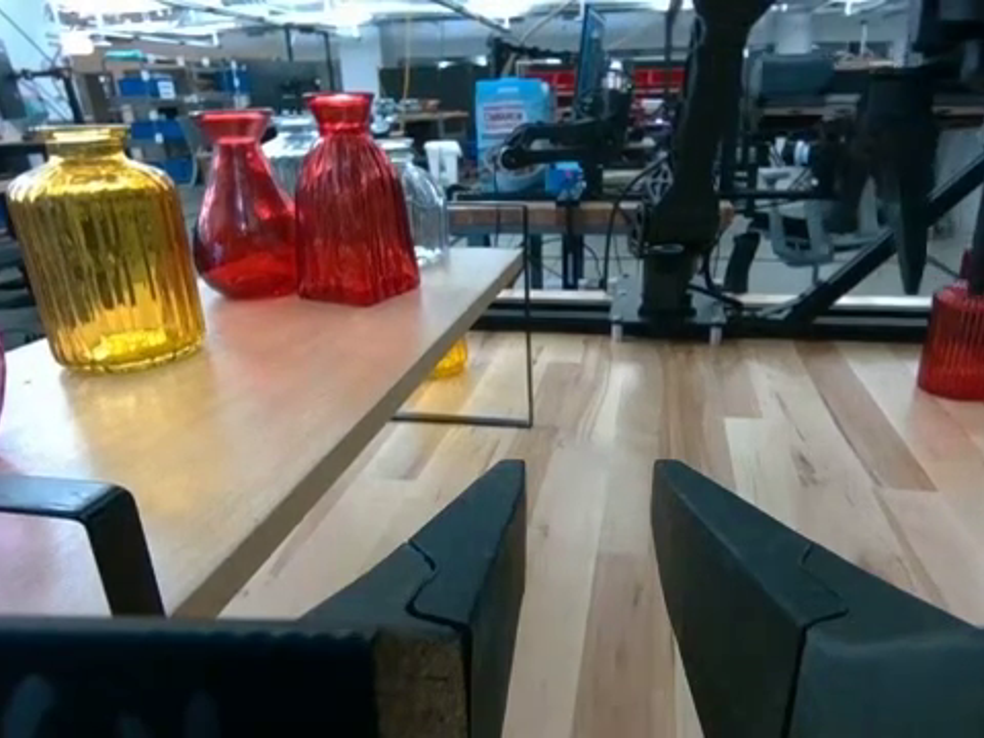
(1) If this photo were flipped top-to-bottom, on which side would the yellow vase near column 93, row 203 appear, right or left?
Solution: Left.
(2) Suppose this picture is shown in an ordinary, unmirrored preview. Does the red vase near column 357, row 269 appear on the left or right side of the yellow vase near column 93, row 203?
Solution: Right.
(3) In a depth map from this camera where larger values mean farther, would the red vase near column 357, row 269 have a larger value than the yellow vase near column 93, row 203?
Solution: Yes.
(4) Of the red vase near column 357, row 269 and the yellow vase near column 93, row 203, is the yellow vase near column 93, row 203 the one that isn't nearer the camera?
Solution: No.
